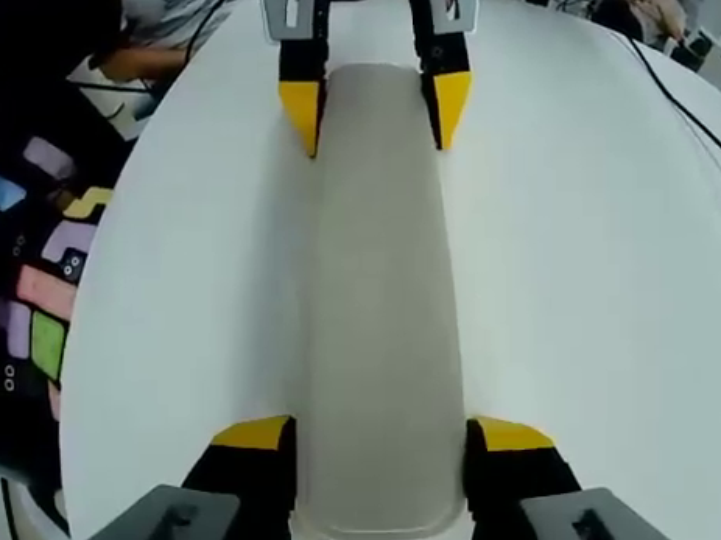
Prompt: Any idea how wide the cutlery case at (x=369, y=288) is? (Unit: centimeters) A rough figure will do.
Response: 5 cm.

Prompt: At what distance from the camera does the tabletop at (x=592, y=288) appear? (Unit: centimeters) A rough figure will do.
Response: 15 cm.

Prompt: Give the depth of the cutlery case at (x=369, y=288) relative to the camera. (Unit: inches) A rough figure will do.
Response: 4 in.

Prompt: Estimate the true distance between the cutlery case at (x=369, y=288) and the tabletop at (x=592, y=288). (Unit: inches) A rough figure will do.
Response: 5 in.

